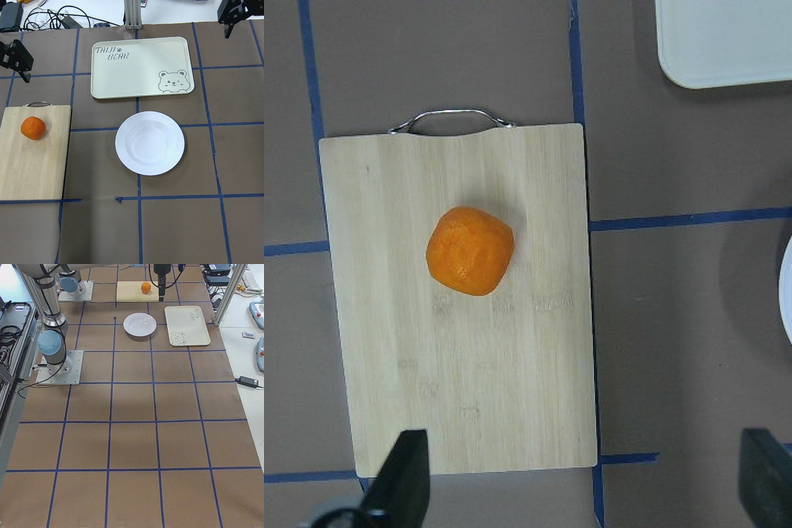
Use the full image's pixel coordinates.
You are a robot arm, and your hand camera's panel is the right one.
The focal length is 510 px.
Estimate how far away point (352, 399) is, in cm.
50.1
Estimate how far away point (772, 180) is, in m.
0.476
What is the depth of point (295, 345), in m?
0.502
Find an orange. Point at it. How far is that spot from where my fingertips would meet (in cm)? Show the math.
Where the fingertips would meet: pixel (578, 449), depth ≈ 16.0 cm
Orange: pixel (470, 250), depth ≈ 40.7 cm
Ahead = object depth - fingertip depth = 40.7 - 16.0 = 24.7 cm
Right of the fingertips ≈ -6.7 cm
Down from the fingertips ≈ -7.0 cm
Distance = √(ahead² + right² + down²) = √(24.7² + (-6.7)² + (-7.0)²) = 26.5 cm
